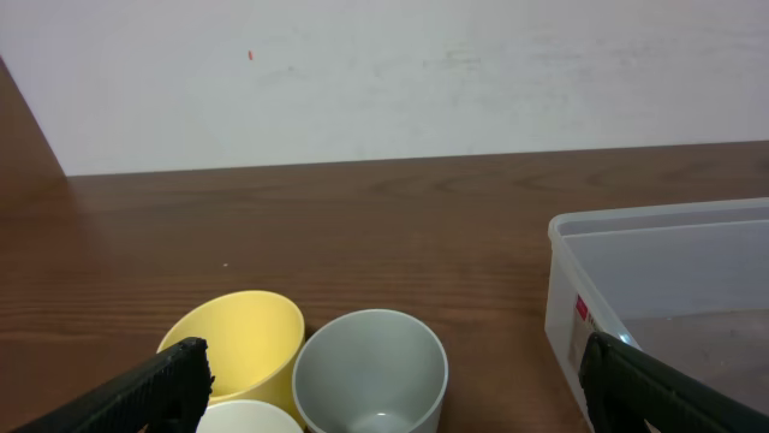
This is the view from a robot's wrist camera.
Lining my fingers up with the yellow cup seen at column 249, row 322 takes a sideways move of 90 mm to the left.
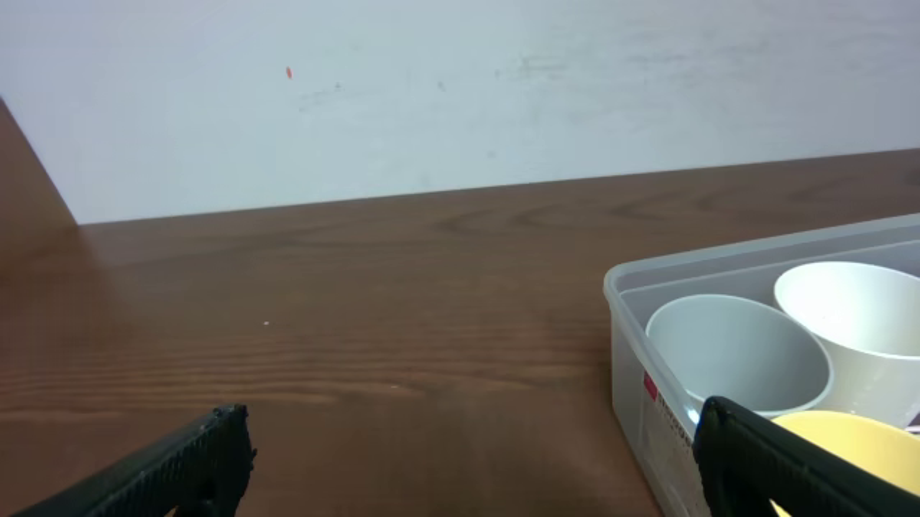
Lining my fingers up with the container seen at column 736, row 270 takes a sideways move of 159 mm to the right.
